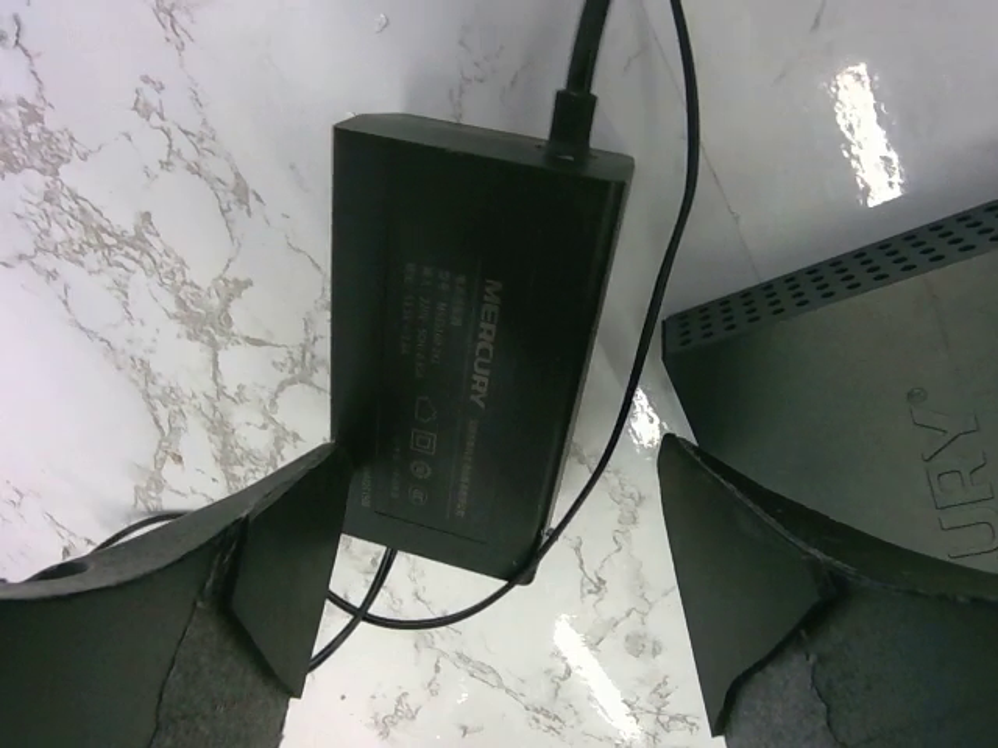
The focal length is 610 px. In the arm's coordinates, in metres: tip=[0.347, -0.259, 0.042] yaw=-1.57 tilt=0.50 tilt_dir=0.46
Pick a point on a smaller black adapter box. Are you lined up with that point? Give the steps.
Smaller black adapter box: pixel (473, 242)
Where the gripper would land: (501, 452)
Error right in the image ≈ -0.003 m
Error up in the image ≈ 0.054 m
Image right, in the arm's axes = (cos(yaw), sin(yaw)) = (cos(-1.57), sin(-1.57)) = (0.001, -1.000)
Image up, in the arm's axes = (-sin(yaw), cos(yaw)) = (1.000, 0.001)
Move = error right × image right + error up × image up = -0.003 × (0.001, -1.000) + 0.054 × (1.000, 0.001) = (0.054, 0.003) m
Goal = tip + move = (0.347, -0.259) + (0.054, 0.003) = (0.401, -0.256) m
Length of the move = √(0.054² + 0.003²) = 0.054 m
Lined up (within 0.02 m)? 0.054 ≥ 0.02, so no
